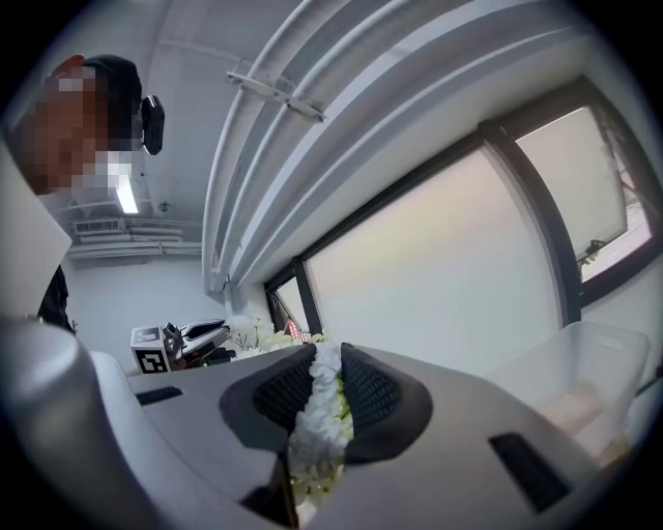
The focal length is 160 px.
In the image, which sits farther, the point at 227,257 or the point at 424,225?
the point at 227,257

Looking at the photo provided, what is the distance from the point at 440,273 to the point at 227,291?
278.8 cm

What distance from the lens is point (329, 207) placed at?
2.824ft

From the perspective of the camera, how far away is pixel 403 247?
0.841 m

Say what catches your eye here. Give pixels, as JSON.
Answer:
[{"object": "white petals", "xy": [318, 415]}]

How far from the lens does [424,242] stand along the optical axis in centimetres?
75.7

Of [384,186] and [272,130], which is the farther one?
[384,186]

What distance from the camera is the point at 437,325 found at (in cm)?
71.4

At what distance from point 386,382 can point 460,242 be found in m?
0.841

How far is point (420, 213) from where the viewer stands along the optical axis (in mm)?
756

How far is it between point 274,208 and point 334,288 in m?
0.770

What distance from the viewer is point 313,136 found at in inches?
24.48

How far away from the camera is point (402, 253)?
2.783ft

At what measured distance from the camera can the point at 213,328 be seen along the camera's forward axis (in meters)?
0.279

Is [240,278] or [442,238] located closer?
[442,238]

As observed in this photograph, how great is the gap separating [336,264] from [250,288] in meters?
1.394

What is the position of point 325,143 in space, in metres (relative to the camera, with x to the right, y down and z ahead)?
(-0.021, -0.617, 0.668)

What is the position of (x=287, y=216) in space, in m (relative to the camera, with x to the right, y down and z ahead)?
(-0.311, -0.362, 1.098)
